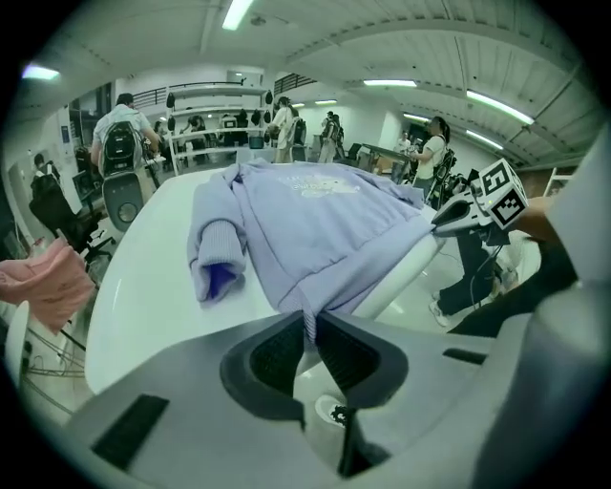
- What distance separates the point at column 413, row 240 from the camera?
- About 224 mm
- Which is more close to camera, the point at column 282, row 204 or the point at column 265, row 145?
- The point at column 282, row 204
- What is the depth value of the point at column 288, row 300?
- About 128 mm
